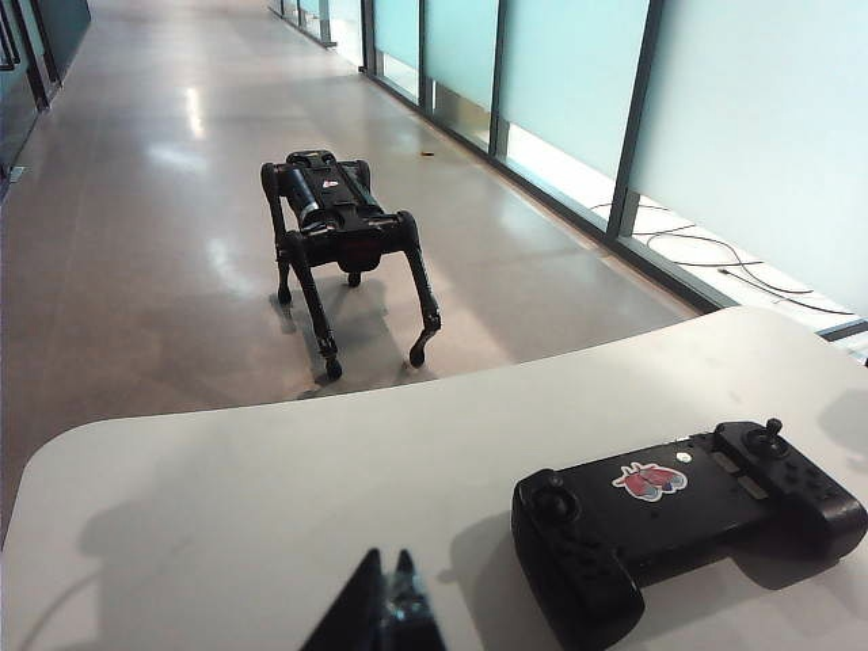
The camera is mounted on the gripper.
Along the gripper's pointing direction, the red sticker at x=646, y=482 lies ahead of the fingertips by 26.0 centimeters.
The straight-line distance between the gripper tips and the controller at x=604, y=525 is 32.6 centimeters.
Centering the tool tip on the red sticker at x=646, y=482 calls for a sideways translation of 14.6 centimeters to the right.
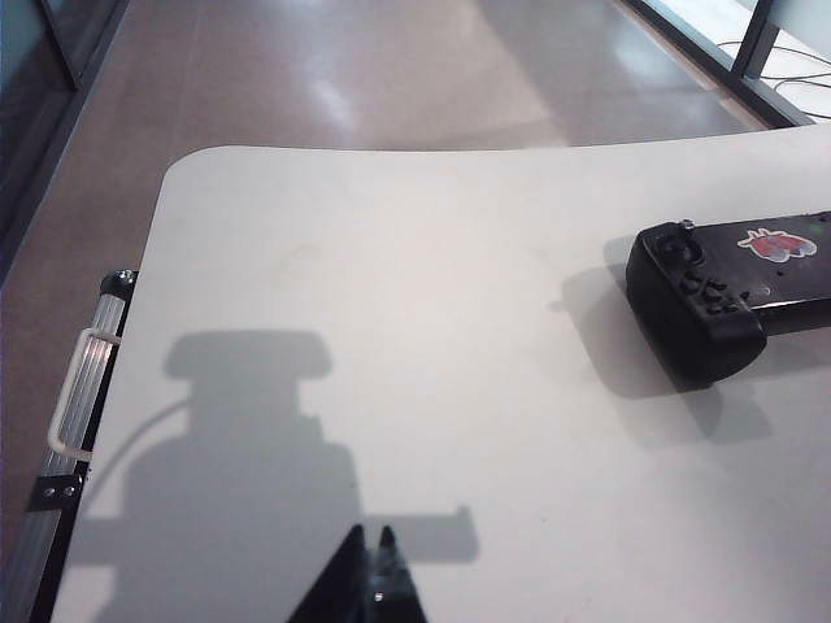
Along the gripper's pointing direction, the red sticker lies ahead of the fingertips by 30.2 centimeters.
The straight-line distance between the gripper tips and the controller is 30.4 centimeters.
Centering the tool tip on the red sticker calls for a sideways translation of 23.8 centimeters to the right.
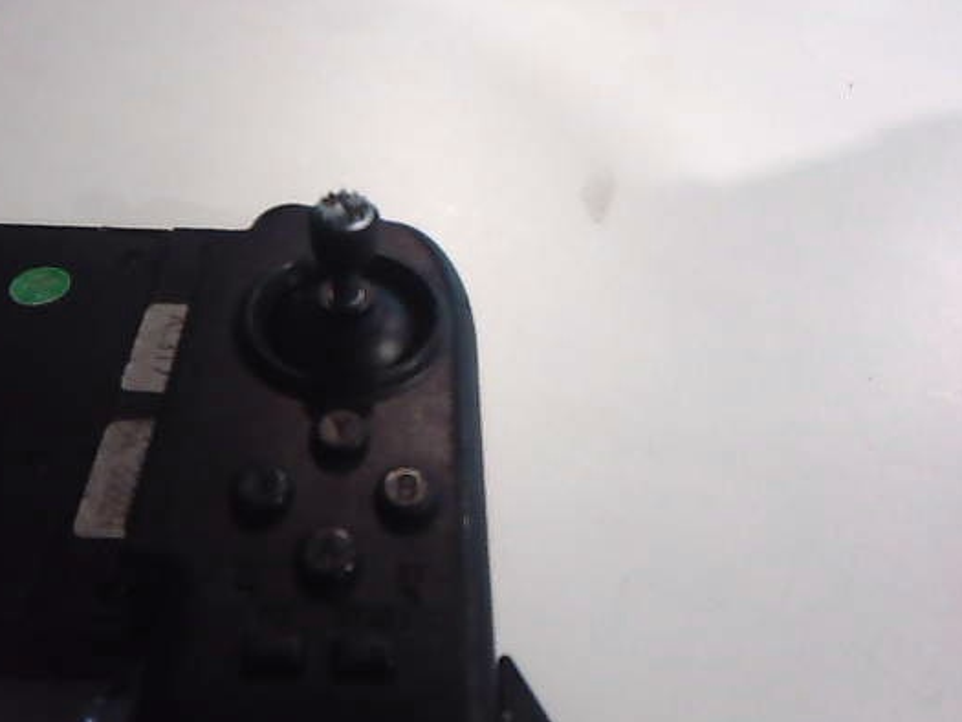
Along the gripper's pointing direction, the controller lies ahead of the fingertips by 2.4 centimeters.
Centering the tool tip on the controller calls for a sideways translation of 2.2 centimeters to the left.
